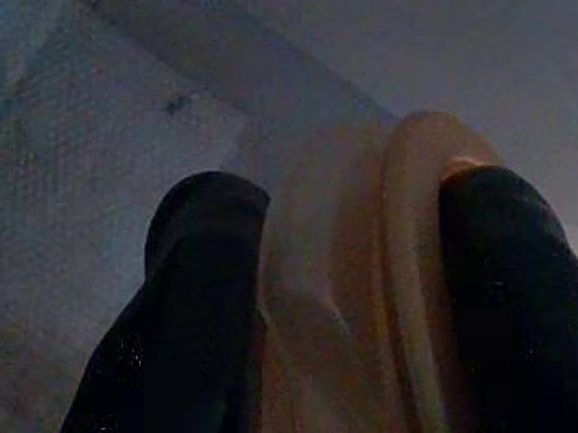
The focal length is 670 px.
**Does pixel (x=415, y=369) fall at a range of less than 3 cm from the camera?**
No

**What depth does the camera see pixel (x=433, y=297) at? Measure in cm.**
About 6.9 cm.

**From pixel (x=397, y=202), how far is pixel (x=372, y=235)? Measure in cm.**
About 0.4 cm.

